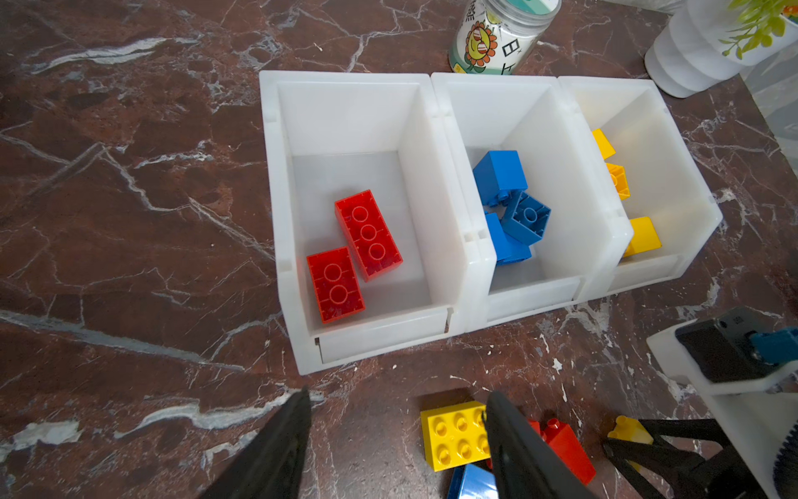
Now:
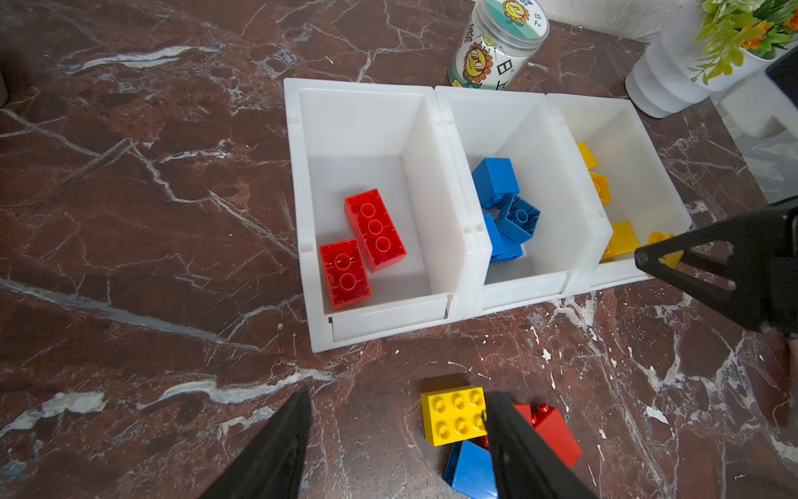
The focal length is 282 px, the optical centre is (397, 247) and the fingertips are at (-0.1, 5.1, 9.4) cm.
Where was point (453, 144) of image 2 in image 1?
[452, 138]
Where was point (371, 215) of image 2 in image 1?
[363, 219]
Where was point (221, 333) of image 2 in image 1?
[204, 353]
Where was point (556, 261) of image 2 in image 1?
[568, 264]
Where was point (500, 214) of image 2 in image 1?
[506, 213]
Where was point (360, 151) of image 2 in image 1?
[352, 147]
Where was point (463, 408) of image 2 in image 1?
[466, 429]
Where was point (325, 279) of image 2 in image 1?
[312, 293]
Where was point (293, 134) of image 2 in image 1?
[270, 134]
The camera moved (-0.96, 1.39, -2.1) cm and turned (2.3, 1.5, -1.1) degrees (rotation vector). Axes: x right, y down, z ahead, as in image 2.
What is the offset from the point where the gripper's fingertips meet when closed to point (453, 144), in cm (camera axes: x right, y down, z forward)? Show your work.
Match in image 1: (452, 138)
Lens distortion: small
With the camera's turn undone = (452, 138) rotated by (-2.3, -1.5, 1.1) degrees = (446, 152)
Shift in y = 152 - 144 = 8 px, too small to triangulate
Depth ≈ 22.5 cm
Right of the camera ≈ 4.4 cm
Down from the camera ≈ -7.7 cm
Offset = (right, down, depth) - fingertips = (4.4, -7.7, 22.5) - (-0.1, 5.1, 9.4) = (4.5, -12.8, 13.1) cm
If I closed now, would that point be between the fingertips? no
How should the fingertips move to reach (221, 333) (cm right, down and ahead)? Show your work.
Match in image 1: (204, 353)
Lens distortion: small
With the camera's turn undone = (204, 353) rotated by (-2.3, -1.5, 1.1) degrees = (188, 364)
Shift in x = 188 - 221 = -33 px
Pixels from centre = 188 - 397 = -209 px
Depth = (focal length × move right - pixels from centre × move ahead) / shift = (282 × (-0.96) - (-209) × (-2.1)) / (-33) = (-270.72 - 438.9) / (-33) = -709.62 / (-33) = 21.5 cm
Right of the camera ≈ -13.5 cm
Down from the camera ≈ 6.1 cm
Offset = (right, down, depth) - fingertips = (-13.5, 6.1, 21.5) - (-0.1, 5.1, 9.4) = (-13.4, 1.0, 12.1) cm
If I closed now, would that point be between the fingertips? no
